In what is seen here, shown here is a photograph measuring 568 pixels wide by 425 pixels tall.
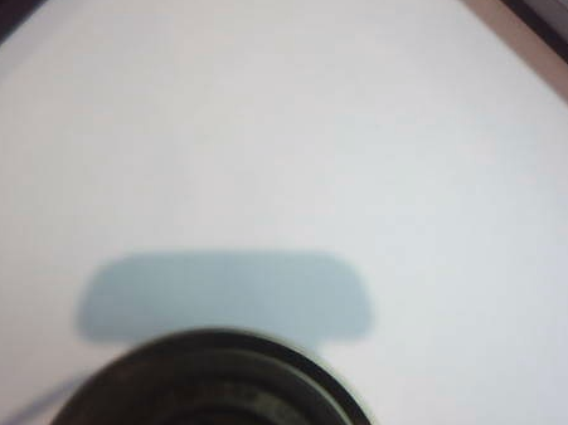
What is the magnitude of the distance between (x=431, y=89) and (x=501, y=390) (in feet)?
0.334

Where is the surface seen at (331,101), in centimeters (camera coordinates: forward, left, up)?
(20.0, -1.7, 3.8)

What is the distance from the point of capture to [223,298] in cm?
17.4

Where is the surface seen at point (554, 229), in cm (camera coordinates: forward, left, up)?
(18.1, -8.5, -0.5)

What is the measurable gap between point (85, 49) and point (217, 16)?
4.9 cm

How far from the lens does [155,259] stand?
0.589 feet

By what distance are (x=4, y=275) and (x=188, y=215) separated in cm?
6.0

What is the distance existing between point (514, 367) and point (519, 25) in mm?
122

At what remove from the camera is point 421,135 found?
195mm

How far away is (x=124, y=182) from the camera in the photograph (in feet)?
0.622

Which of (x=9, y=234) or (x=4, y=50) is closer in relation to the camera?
(x=9, y=234)

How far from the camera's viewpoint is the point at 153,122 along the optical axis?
19.8cm

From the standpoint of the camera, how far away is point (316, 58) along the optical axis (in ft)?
0.678

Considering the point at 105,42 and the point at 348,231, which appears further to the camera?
the point at 105,42

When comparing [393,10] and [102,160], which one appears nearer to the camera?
[102,160]

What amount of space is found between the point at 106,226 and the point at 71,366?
0.045 m

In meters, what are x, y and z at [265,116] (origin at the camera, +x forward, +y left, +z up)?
(0.198, 0.006, 0.033)

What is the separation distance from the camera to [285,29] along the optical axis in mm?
211

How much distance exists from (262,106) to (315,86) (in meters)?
0.020

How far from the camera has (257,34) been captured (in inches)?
8.30

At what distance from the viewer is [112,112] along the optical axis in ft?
0.655
